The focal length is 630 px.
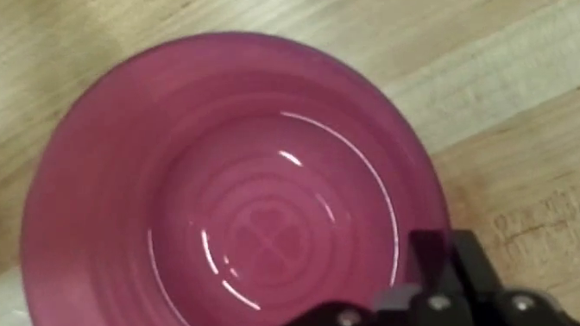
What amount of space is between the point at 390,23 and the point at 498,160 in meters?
0.06

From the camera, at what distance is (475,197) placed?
0.639 feet

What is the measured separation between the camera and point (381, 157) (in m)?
0.19

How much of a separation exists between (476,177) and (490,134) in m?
0.01

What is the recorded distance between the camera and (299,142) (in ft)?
0.64

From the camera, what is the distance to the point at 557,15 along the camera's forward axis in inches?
7.48

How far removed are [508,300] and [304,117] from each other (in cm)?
9.0

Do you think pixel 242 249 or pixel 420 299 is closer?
pixel 420 299

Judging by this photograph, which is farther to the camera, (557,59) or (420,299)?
(557,59)

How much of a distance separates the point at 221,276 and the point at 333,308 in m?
0.09

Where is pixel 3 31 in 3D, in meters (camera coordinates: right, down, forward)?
(-0.098, -0.045, 0.229)

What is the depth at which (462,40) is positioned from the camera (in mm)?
196

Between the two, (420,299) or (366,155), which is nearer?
(420,299)

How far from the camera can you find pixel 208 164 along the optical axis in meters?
0.20

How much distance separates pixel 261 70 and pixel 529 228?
96mm

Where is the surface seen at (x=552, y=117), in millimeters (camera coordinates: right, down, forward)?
(80, -14, 190)

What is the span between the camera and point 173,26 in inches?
8.49

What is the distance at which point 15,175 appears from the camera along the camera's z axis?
0.23m

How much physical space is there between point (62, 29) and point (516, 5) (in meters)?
0.15

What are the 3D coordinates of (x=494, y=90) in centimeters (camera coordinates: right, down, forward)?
(6.3, -2.2, 19.4)

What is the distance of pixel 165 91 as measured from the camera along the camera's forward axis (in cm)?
18.7
